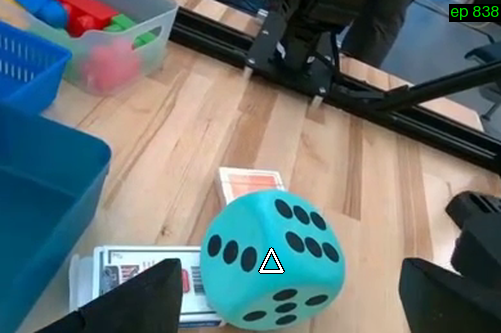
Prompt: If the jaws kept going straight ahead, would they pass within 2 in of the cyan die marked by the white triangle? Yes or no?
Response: no

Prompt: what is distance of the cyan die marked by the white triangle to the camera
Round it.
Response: approx. 11 in

